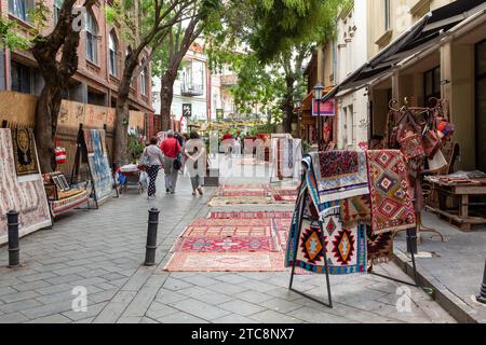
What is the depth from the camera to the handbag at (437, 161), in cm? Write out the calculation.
Opposite edges: (428, 169), (446, 160)
Real size parallel to the image plane ≈ 27.0 cm
Size in pixels = √((446 - 428)² + (169 - 160)²) = 20 px
Focal length ≈ 530 px
Distance from the camera = focal length × real size / size in pixels = 530 × 27.0 / 20 = 715.5 cm
